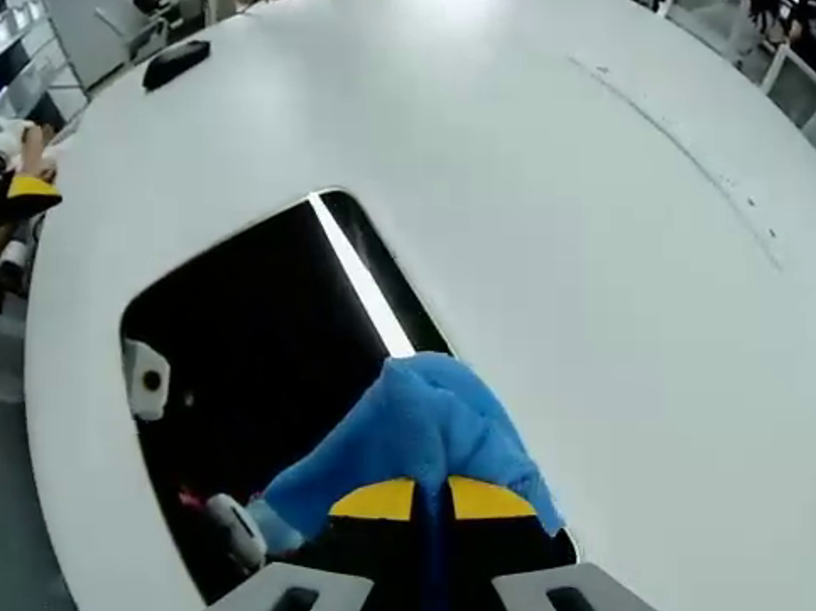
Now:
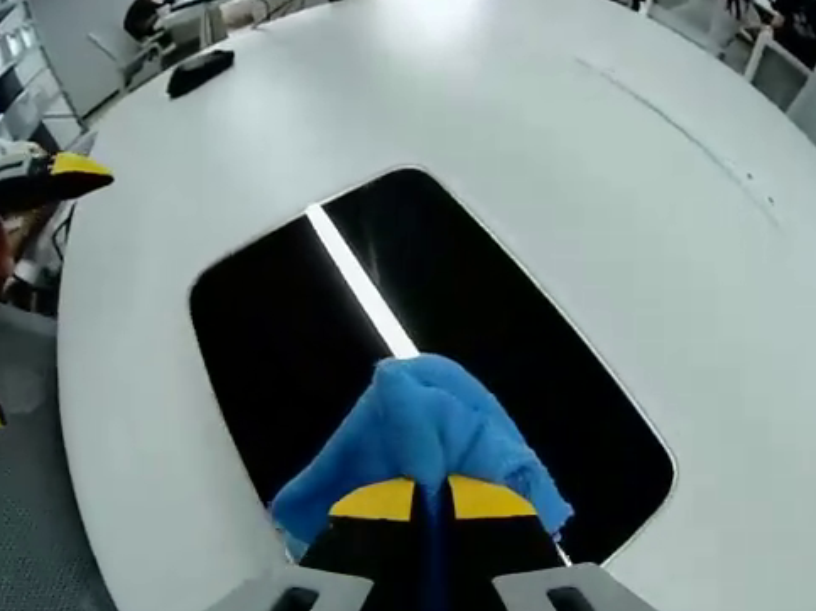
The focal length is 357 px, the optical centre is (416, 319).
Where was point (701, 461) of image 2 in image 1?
[621, 551]
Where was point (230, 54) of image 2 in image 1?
[207, 45]
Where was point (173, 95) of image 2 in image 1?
[148, 88]
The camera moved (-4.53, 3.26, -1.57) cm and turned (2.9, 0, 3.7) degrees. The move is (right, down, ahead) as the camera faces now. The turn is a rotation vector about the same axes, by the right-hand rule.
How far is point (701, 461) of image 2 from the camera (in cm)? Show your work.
Match in image 1: (621, 551)
Lens distortion: too large to triangulate
Estimated depth ≈ 12.7 cm
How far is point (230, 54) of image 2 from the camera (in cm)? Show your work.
Match in image 1: (207, 45)
Lens distortion: too large to triangulate
Estimated depth ≈ 32.0 cm
